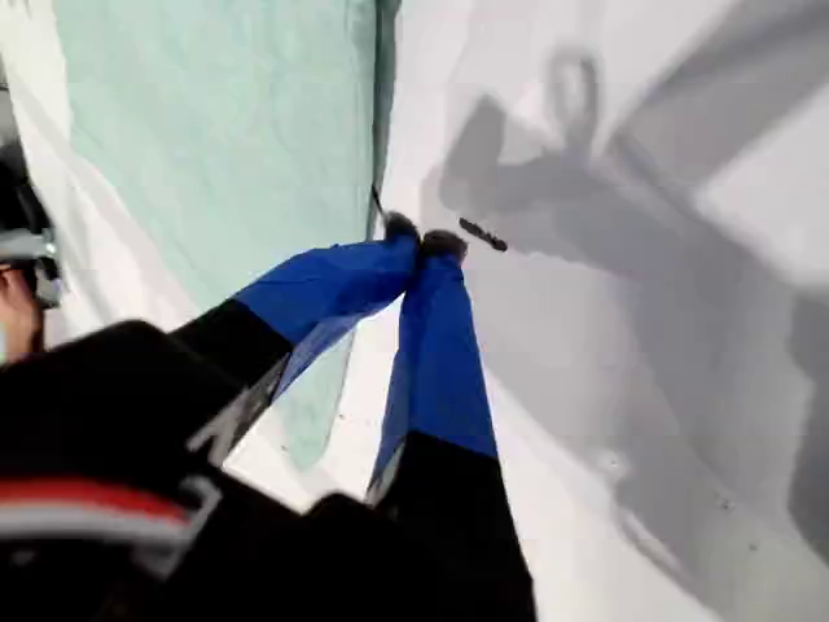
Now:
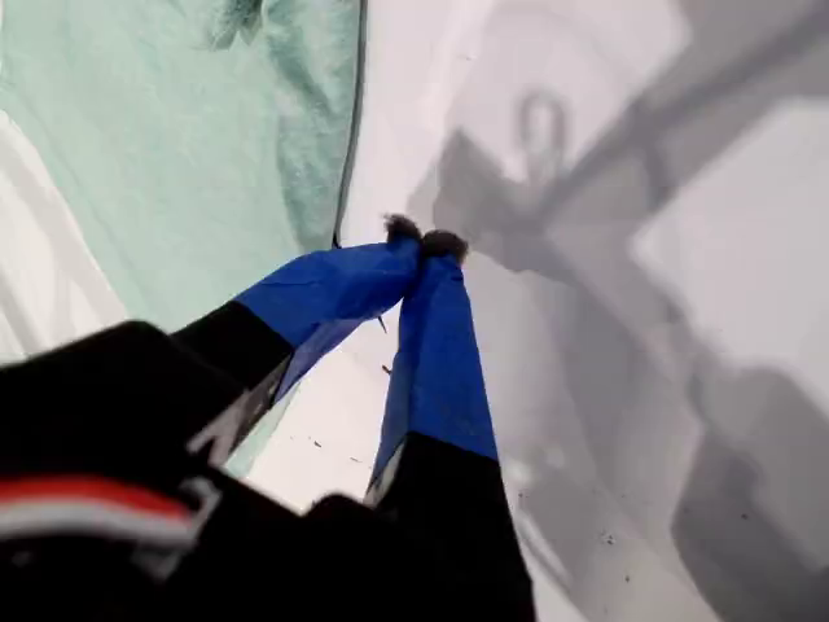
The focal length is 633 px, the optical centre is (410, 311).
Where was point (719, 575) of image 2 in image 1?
out of view
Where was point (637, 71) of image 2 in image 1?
out of view
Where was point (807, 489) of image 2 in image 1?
out of view
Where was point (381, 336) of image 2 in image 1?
hidden
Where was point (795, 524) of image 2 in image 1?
out of view
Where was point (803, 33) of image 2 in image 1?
out of view
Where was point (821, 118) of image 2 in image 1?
out of view
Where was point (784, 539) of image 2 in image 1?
out of view
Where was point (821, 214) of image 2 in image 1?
out of view
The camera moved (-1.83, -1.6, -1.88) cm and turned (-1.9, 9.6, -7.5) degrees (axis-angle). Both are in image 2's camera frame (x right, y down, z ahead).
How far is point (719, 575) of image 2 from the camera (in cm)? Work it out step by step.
Same point in image 1: out of view, so can't triangulate
Depth ≈ 15.6 cm
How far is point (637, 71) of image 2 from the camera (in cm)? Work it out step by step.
Same point in image 1: out of view, so can't triangulate
Depth ≈ 13.8 cm
